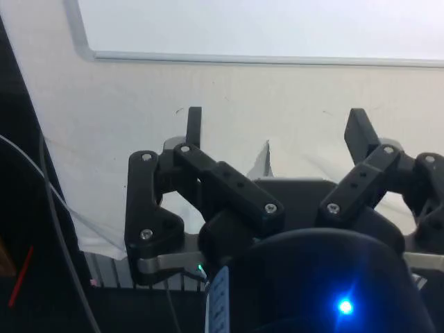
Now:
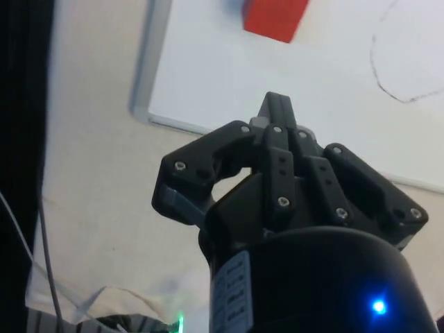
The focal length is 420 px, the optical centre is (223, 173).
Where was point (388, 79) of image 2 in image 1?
out of view
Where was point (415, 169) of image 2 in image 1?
[364, 50]
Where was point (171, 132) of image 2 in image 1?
[120, 65]
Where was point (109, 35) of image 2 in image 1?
out of view
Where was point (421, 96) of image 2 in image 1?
out of view
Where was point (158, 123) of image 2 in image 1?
[105, 58]
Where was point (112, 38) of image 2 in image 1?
out of view
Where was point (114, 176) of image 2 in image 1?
[93, 117]
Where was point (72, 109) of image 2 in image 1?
[34, 62]
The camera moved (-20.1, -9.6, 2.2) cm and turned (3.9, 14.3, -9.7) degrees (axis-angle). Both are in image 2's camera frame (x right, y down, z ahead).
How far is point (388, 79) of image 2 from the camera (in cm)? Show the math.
In image 1: out of view, so can't triangulate
Estimated depth ≈ 48.8 cm
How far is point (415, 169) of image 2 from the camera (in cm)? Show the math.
In image 1: (364, 50)
Lens distortion: small
With the camera's turn undone = (364, 50) rotated by (-3.9, -14.3, 9.7) degrees = (268, 101)
Shift in x = 268 − 415 = -147 px
Pixels from centre = 268 − 223 = 45 px
Depth = (focal length × move right − pixels from centre × move ahead) ÷ shift = (420 × (-20.1) − 45 × 2.2) ÷ (-147) = (-8442 − 99) ÷ (-147) = -8541 ÷ (-147) = 58.1 cm
